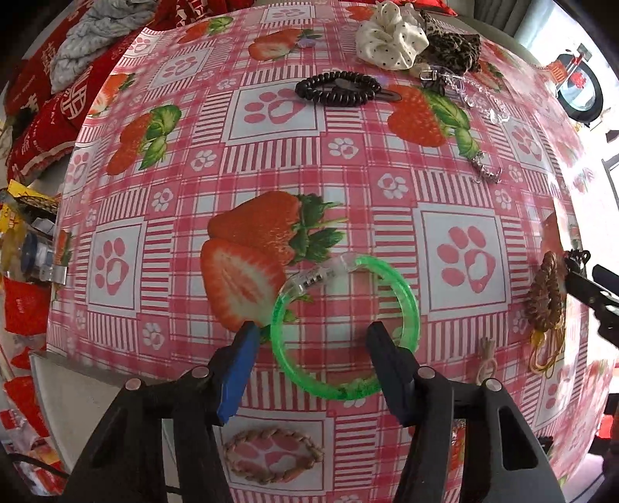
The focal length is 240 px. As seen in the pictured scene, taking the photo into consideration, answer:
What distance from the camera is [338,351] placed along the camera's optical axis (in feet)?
0.400

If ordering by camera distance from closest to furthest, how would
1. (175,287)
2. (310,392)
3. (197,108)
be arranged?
(310,392), (175,287), (197,108)

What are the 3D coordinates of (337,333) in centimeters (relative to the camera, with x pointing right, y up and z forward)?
(1.4, -3.7, 12.4)

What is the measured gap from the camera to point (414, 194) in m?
0.137

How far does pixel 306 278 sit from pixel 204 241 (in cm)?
6.7

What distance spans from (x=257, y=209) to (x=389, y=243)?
80mm

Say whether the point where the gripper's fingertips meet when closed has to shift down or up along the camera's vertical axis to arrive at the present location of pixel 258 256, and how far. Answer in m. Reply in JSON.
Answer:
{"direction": "up", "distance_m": 0.039}

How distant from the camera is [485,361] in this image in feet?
0.380

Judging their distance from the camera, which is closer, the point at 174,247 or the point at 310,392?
the point at 310,392

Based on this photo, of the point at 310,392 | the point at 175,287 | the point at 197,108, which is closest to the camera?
the point at 310,392

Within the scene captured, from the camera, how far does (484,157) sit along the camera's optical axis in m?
0.143

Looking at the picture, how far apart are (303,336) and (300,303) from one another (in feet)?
0.060

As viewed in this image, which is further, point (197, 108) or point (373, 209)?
point (197, 108)

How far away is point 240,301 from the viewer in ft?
0.422

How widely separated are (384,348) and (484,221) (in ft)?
0.394

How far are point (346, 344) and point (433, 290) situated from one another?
5.9cm

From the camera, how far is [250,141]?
14.7 centimetres

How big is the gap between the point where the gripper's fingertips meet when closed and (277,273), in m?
0.035

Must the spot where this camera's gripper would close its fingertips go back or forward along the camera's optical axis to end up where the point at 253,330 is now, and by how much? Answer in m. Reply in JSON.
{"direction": "back", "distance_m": 0.025}

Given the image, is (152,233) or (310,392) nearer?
(310,392)

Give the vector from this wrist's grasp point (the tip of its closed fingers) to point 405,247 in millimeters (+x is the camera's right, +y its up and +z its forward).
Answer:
(54, 44, 1)

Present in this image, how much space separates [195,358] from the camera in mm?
124

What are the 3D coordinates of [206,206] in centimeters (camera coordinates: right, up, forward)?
(-6.7, 3.7, 13.9)

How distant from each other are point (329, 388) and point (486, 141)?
226mm

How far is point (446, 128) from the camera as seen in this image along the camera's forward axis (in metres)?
0.147

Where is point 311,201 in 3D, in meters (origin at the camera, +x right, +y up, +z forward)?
(-0.001, 0.037, 0.137)

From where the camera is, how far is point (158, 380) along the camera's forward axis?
121 millimetres
